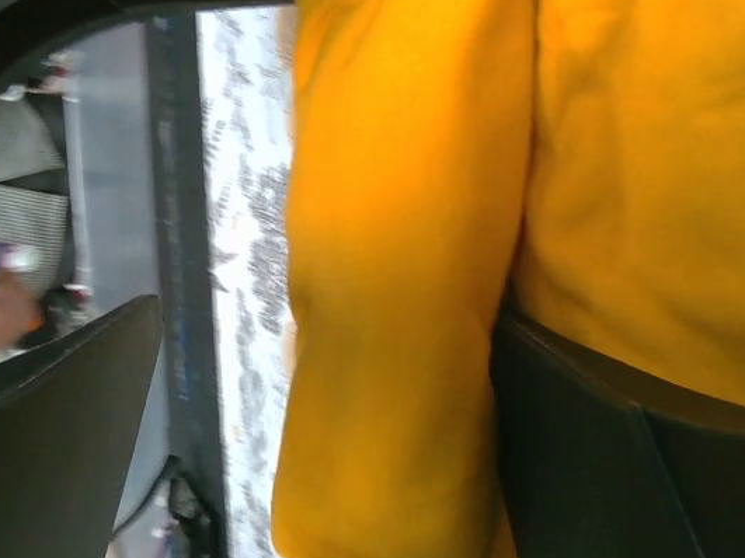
<question>Which way is the cloth near <552, 70> from the fingertips, left or right, and how far?</question>
<answer>4.8 cm to the right.</answer>
<question>What's the forward offset of the cloth near <552, 70> from the fingertips along the tool axis?</question>
<answer>About 1.5 cm.</answer>
